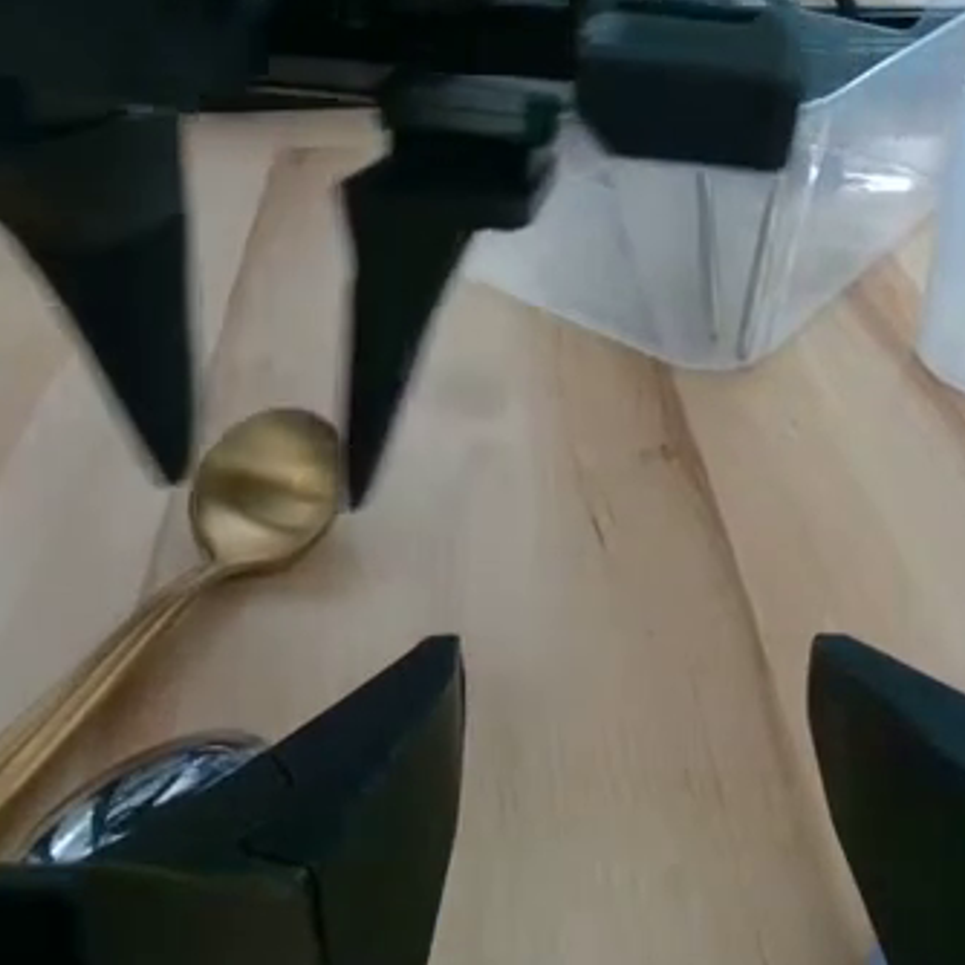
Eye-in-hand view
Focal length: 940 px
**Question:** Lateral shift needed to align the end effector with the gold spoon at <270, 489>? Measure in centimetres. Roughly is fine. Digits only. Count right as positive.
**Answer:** -8

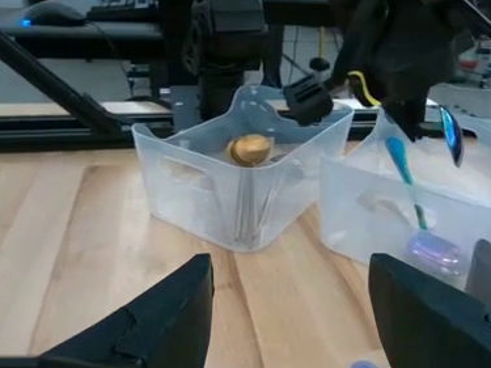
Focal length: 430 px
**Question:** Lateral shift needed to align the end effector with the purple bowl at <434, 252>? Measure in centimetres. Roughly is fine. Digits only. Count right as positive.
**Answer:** +11

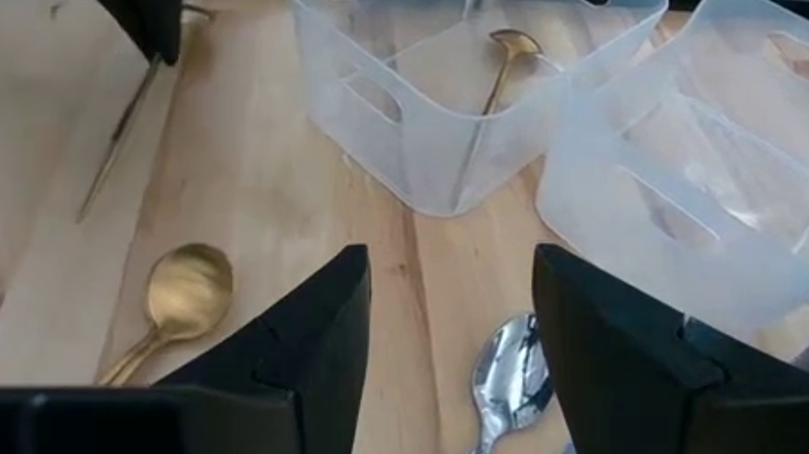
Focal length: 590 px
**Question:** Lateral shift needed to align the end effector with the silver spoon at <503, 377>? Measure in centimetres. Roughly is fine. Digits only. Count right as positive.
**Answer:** +3

